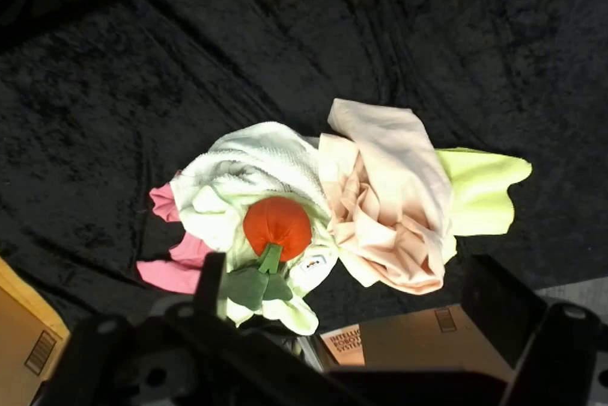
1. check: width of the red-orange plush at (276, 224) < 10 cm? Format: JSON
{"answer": true}
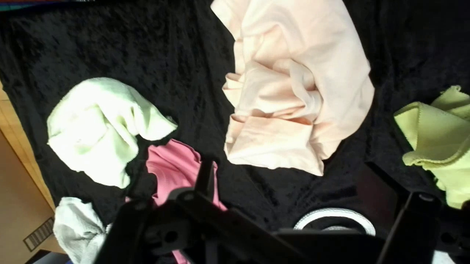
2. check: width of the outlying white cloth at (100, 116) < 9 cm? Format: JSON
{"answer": false}
